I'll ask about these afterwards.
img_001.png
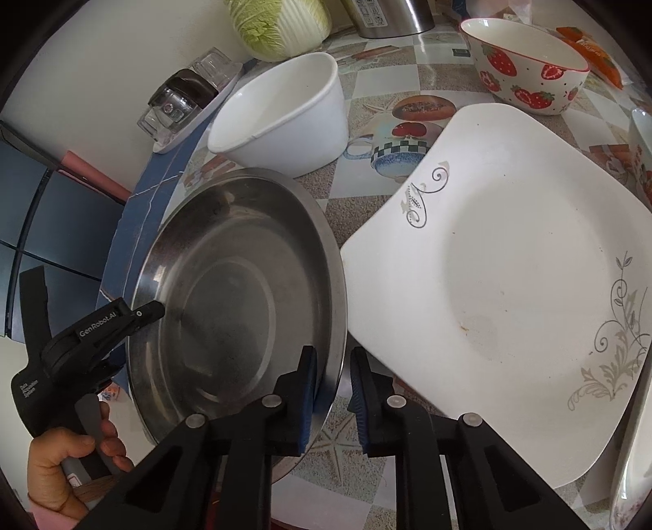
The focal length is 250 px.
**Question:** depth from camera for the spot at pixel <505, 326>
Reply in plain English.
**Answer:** It's roughly 3.9 inches from the lens.

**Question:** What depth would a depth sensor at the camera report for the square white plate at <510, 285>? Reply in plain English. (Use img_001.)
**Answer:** The camera is 4.0 inches from the square white plate at <510, 285>.

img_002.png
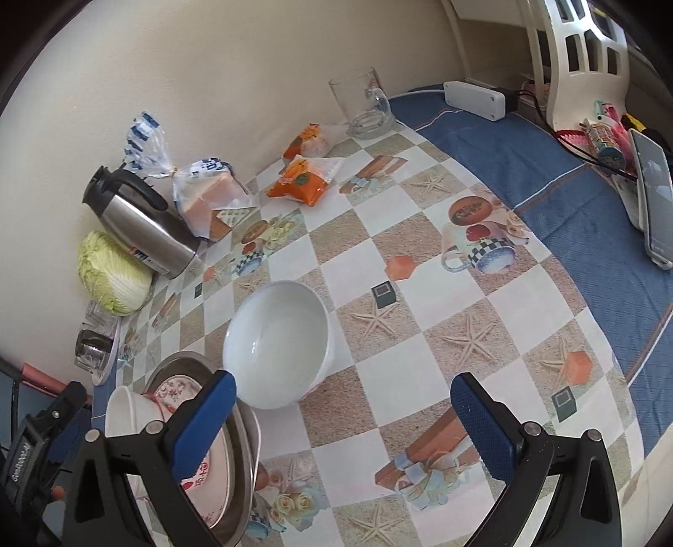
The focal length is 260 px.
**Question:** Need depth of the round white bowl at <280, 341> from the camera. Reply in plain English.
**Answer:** 9.7 inches, roughly.

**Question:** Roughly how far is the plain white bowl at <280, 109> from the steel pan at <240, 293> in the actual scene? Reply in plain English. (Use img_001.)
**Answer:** My estimate is 7.0 inches.

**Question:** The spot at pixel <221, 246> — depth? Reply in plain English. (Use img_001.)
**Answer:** Maybe 7.7 inches.

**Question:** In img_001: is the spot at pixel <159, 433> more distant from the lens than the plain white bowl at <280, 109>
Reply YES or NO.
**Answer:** NO

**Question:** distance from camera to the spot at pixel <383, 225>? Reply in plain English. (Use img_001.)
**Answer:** The depth is 4.6 inches.

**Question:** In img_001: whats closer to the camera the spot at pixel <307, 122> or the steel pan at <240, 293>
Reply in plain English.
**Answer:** I'd say the spot at pixel <307, 122>.

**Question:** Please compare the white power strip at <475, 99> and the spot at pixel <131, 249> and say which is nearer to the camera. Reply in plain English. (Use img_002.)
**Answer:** The white power strip at <475, 99> is nearer.

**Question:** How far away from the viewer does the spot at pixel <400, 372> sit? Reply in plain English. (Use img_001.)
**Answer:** I'd say 3.7 inches.

